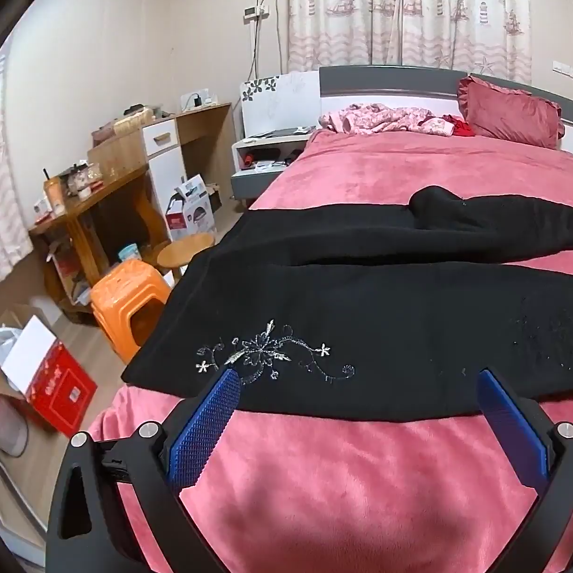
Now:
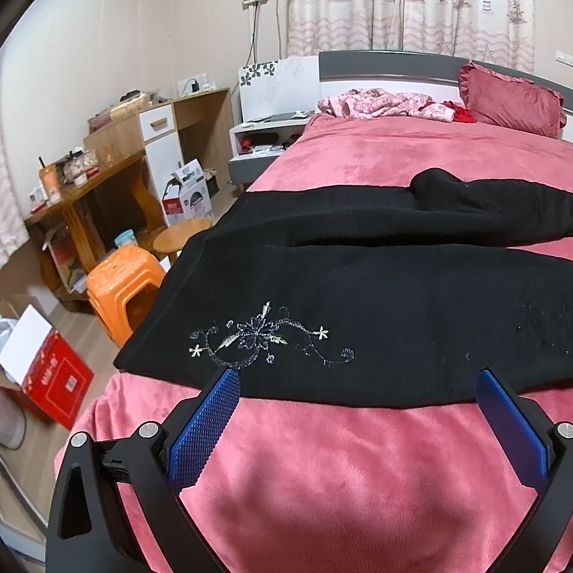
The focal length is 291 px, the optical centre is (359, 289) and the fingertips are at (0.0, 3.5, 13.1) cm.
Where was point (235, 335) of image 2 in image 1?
[240, 352]
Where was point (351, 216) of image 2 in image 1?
[352, 235]
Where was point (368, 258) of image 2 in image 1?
[368, 277]
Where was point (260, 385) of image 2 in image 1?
[264, 400]
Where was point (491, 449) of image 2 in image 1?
[486, 460]
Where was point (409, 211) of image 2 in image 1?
[408, 230]
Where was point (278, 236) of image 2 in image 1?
[281, 255]
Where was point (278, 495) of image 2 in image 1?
[282, 504]
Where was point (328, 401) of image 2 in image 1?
[329, 416]
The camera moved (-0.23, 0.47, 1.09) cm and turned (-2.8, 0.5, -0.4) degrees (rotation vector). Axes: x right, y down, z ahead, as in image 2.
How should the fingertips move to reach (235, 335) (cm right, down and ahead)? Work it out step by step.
Same point in image 1: (240, 352)
Lens distortion: small
With the camera's turn undone = (240, 352) rotated by (2.8, -0.5, 0.4) degrees = (238, 337)
Shift in x = 238 − 235 = 3 px, too small to triangulate
Depth by eye ≈ 24.7 cm
Right of the camera ≈ -11.4 cm
Down from the camera ≈ 4.3 cm
Offset = (right, down, depth) − fingertips = (-11.4, 4.3, 24.7) − (0.0, 3.5, 13.1) = (-11.4, 0.8, 11.6) cm
If I closed now, would that point be between the fingertips? no
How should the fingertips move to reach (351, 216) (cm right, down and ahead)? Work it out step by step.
Same point in image 1: (352, 235)
Lens distortion: small
With the camera's turn undone = (352, 235) rotated by (2.8, -0.5, 0.4) degrees = (350, 220)
Shift in y = 220 − 216 = 4 px, too small to triangulate
Depth by eye ≈ 34.1 cm
Right of the camera ≈ -0.9 cm
Down from the camera ≈ -8.8 cm
Offset = (right, down, depth) − fingertips = (-0.9, -8.8, 34.1) − (0.0, 3.5, 13.1) = (-0.9, -12.3, 21.0) cm
If I closed now, would that point be between the fingertips? no
